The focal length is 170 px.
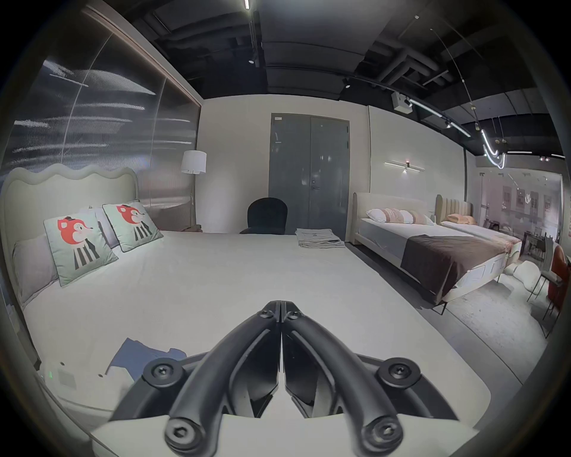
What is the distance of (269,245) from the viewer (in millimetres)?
1091

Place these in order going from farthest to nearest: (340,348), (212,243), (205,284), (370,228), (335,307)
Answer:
(370,228) → (212,243) → (205,284) → (335,307) → (340,348)

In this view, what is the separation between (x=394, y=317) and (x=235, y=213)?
108.98 inches

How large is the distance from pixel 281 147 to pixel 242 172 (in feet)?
2.591

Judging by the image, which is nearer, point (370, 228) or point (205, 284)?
point (205, 284)

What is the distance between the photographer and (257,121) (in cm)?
255.7

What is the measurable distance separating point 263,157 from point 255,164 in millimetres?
188

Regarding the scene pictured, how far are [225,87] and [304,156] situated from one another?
212.9 cm

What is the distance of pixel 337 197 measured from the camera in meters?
2.910

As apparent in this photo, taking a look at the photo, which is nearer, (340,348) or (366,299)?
(340,348)

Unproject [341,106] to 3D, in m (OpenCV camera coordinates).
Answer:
(1.066, -2.319, 2.542)

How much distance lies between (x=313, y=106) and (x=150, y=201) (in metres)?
3.001

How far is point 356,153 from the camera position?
2.745m

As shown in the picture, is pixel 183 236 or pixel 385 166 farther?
pixel 385 166

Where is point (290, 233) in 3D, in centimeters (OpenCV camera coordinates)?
(8.1, 7.0, 300.0)

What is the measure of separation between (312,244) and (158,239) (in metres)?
1.154

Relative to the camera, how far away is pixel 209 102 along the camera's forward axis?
241.0cm

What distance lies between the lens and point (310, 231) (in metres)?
1.349

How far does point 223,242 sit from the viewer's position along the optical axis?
3.673 ft

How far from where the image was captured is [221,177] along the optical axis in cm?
270.2

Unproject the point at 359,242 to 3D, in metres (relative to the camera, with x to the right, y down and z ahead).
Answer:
(1.278, 0.232, 2.732)

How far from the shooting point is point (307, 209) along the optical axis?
2935 mm

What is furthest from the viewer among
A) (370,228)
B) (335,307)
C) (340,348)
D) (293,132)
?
(293,132)
